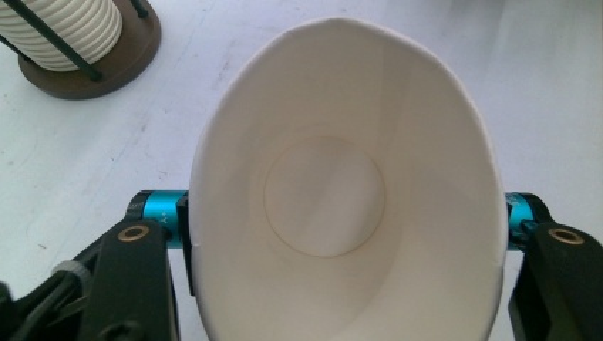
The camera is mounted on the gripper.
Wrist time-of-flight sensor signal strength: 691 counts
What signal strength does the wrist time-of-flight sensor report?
The wrist time-of-flight sensor reports a signal strength of 691 counts.
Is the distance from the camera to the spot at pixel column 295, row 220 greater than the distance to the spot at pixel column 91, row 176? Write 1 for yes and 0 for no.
0
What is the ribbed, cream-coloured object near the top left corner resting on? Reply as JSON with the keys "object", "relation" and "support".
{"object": "ribbed cream-coloured object", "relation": "on", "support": "round brown base"}
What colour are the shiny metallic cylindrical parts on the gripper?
They are bright blue, close to turquoise.
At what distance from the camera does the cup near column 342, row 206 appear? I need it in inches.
5 inches
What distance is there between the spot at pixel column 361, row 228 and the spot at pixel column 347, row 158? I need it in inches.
1 inch
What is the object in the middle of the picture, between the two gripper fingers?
It is a cup, seen from above looking into its open top.
